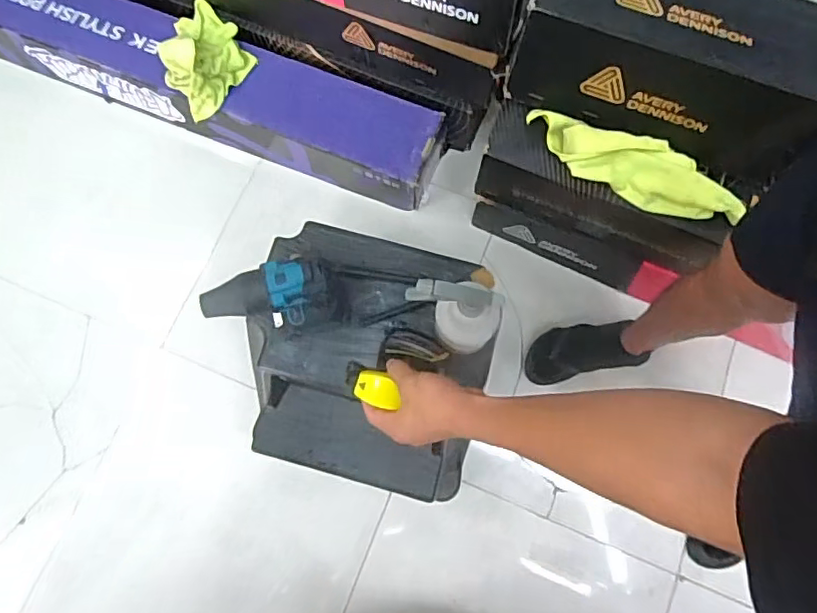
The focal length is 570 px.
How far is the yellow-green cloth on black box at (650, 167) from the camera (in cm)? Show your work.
Endpoints: (527, 113), (745, 212)
Actual size ≈ 41.1 cm
Apparent size = √((745 − 527)² + (212 − 113)²) = 239 px
Distance = focal length × actual size ÷ apparent size = 570 × 41.1 ÷ 239 = 98.0 cm
